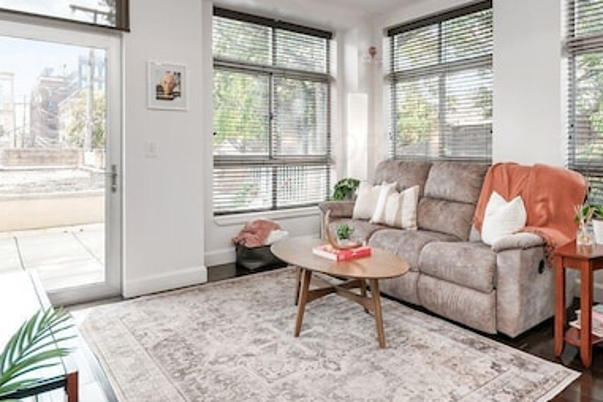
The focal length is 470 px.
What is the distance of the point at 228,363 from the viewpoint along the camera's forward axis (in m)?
2.82

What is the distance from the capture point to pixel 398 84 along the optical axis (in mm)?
5222

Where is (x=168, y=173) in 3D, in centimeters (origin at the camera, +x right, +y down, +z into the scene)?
(-108, -25, 413)

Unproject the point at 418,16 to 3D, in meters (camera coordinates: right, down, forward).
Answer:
(1.28, -2.02, 4.80)

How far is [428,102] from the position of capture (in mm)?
4859

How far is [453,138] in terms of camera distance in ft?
15.2

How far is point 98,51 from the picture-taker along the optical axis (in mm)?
3888

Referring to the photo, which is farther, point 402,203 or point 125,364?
point 402,203

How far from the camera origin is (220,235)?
490 centimetres

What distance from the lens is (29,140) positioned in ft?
12.2

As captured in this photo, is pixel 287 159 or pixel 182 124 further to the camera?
pixel 287 159

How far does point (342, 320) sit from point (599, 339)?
1598mm

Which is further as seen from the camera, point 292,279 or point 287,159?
point 287,159

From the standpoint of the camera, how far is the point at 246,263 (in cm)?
474

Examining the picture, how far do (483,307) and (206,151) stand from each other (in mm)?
2977

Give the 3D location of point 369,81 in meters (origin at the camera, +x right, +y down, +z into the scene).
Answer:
(0.82, -1.44, 5.44)

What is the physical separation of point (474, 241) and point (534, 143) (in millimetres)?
1015

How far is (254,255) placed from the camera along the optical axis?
15.4 feet

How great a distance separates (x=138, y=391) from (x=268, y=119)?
125 inches

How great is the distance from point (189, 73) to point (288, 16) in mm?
1493

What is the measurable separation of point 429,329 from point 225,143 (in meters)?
2.84

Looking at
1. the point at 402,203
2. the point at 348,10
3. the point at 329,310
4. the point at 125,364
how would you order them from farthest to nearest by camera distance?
the point at 348,10, the point at 402,203, the point at 329,310, the point at 125,364

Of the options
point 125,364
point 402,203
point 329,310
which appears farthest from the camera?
point 402,203
